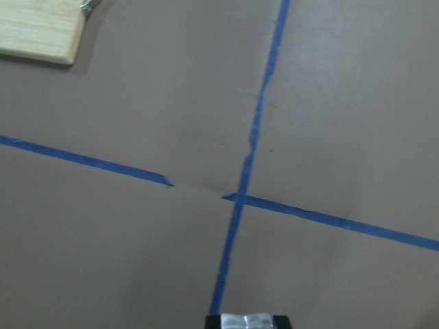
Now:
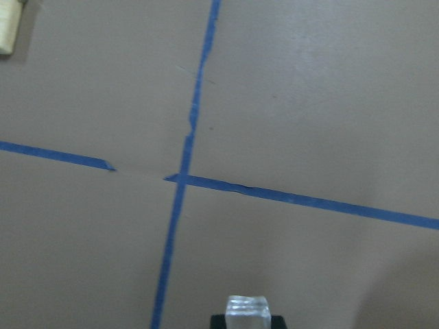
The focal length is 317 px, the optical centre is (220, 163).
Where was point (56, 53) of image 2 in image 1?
[118, 67]
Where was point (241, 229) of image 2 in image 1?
[297, 252]
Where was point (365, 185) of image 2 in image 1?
[419, 215]
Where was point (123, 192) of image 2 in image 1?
[181, 208]
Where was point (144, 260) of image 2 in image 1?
[199, 277]
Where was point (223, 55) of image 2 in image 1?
[285, 80]
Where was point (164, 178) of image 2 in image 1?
[222, 197]
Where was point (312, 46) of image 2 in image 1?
[372, 77]
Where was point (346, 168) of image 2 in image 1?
[402, 198]
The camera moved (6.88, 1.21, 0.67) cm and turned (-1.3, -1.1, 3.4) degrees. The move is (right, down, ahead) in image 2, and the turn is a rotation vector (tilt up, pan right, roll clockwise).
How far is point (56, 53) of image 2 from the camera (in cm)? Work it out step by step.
Match in image 1: (118, 67)
Lens distortion: small
Without the rotation = (118, 67) rotated by (1.3, 1.1, -3.4) degrees = (118, 66)
Shift in x = 118 - 56 = 62 px
Pixels from centre = 118 - 220 = -102 px
Depth = (focal length * move right - pixels from centre * move ahead) / shift = (317 * 6.88 - (-102) * 0.67) / 62 = (2180.96 - (-68.34)) / 62 = 2249.3 / 62 = 36.3 cm
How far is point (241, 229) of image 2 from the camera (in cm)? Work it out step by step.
Match in image 1: (297, 252)
Lens distortion: small
Without the rotation = (297, 252) rotated by (1.3, 1.1, -3.4) degrees = (308, 240)
Shift in x = 308 - 241 = 67 px
Pixels from centre = 308 - 220 = 88 px
Depth = (focal length * move right - pixels from centre * move ahead) / shift = (317 * 6.88 - 88 * 0.67) / 67 = (2180.96 - 58.96) / 67 = 2122 / 67 = 31.7 cm
